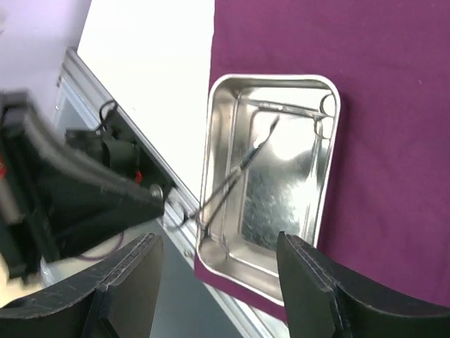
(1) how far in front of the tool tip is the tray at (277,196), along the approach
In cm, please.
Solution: 17.5 cm.
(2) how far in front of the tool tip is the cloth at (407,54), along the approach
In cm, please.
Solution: 20.8 cm.
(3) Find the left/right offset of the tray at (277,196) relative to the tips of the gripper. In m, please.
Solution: Right by 0.072 m.
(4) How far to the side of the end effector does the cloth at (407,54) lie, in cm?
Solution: Right by 17.2 cm.
